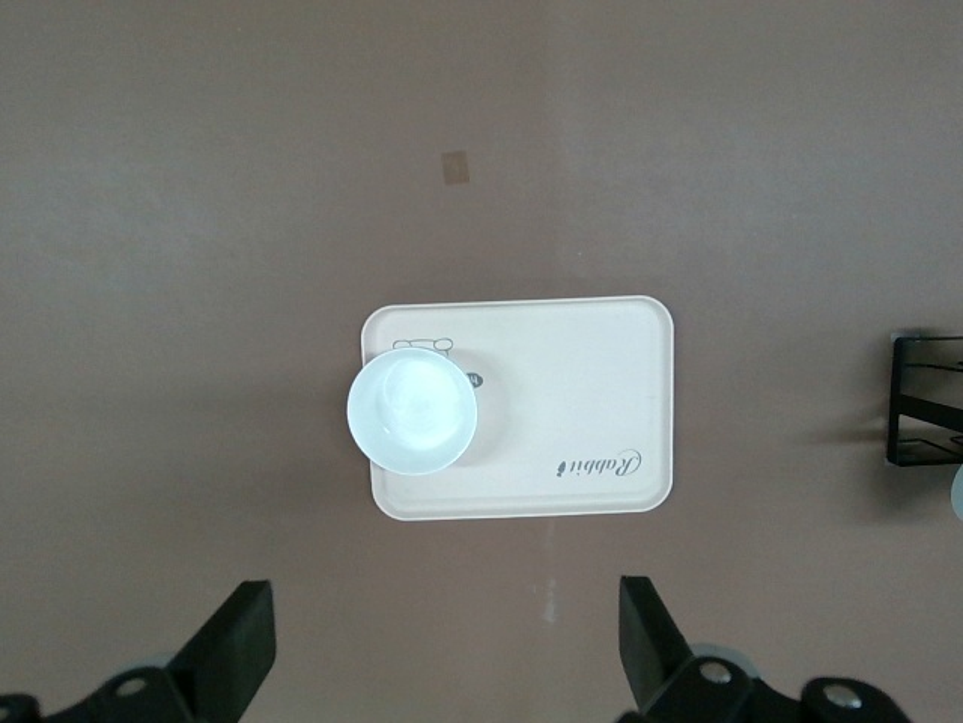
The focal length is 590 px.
**Question:** How far are the pincers' tips from the tray at pixel <569, 375> in cm? Answer in JSON.
**Answer:** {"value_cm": 43.3}

